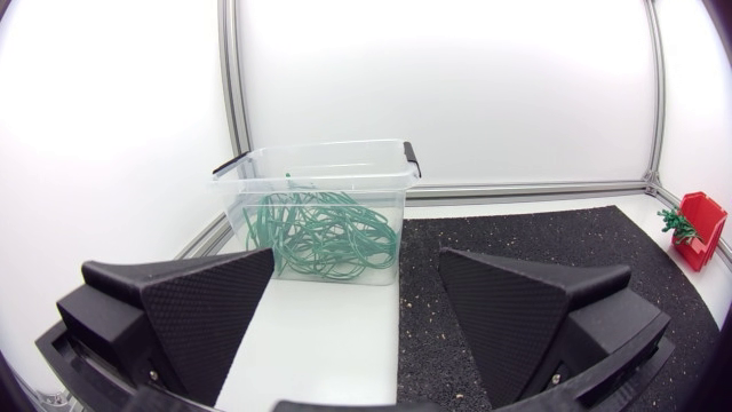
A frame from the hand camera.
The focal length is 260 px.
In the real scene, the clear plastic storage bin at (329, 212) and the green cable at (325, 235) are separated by 3.7 centimetres, point to point.
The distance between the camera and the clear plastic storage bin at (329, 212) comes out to 30.6 centimetres.
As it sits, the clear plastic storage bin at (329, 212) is 17.4 centimetres tall.
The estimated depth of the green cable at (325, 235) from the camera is 32.5 centimetres.
